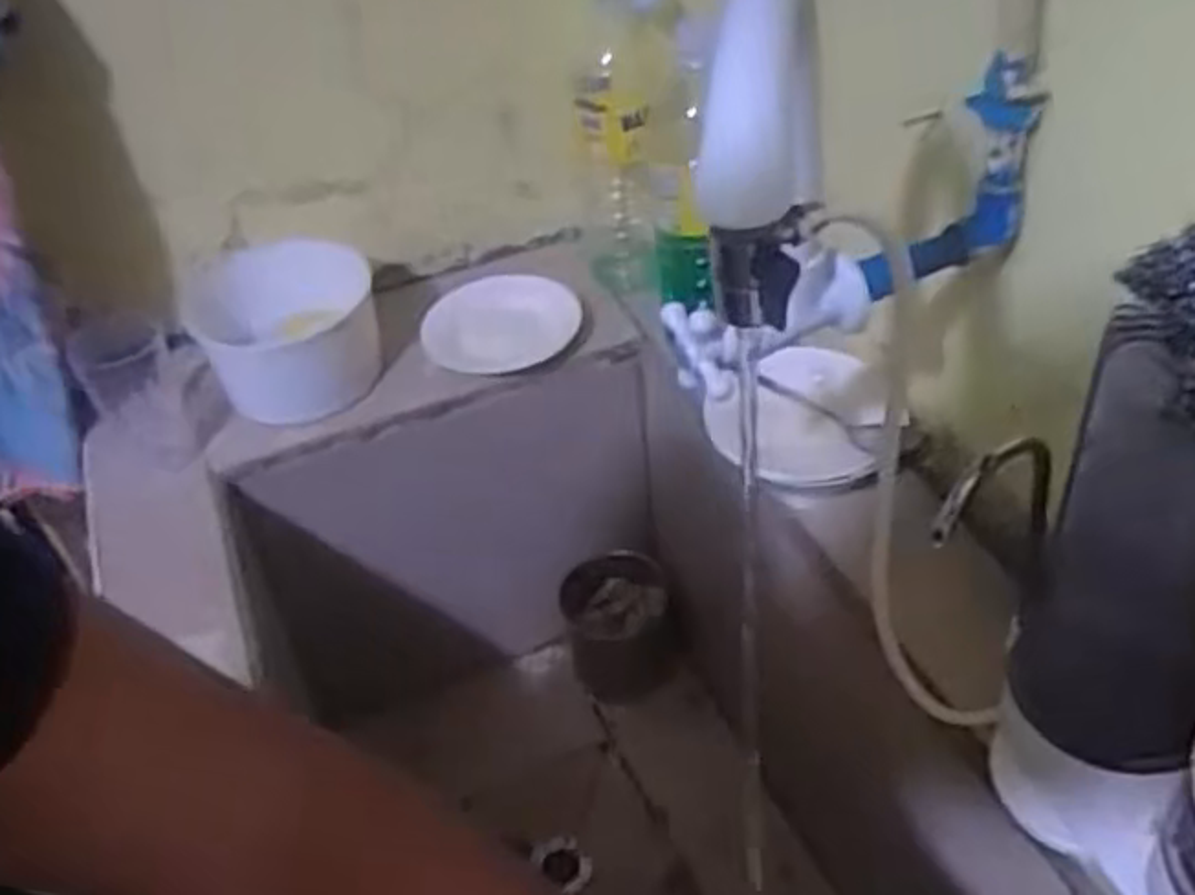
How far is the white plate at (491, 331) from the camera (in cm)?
108.5
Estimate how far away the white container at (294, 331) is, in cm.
105.6
